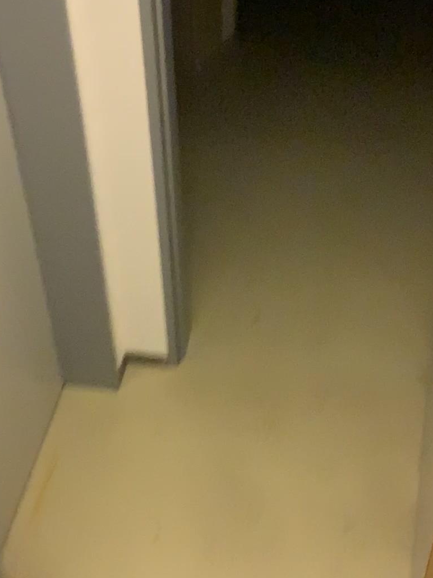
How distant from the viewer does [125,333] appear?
3.13 meters

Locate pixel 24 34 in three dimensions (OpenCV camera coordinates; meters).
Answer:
(-0.49, -0.65, 2.27)

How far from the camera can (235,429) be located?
10.1 ft

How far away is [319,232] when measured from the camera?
3.81 m

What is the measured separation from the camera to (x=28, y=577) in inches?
105

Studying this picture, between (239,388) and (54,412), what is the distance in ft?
2.13

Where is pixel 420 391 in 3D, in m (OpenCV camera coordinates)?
(0.72, 0.36, 3.16)

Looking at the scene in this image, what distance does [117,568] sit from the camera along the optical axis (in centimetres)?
269

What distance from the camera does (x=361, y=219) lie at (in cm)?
387

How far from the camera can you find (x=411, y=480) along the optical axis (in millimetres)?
2871

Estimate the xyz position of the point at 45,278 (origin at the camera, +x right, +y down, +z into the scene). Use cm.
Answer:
(-54, -3, 287)

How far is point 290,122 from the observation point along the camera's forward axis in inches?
175

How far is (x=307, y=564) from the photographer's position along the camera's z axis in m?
2.70

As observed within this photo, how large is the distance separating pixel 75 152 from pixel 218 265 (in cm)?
126

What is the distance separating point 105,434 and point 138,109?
113 cm
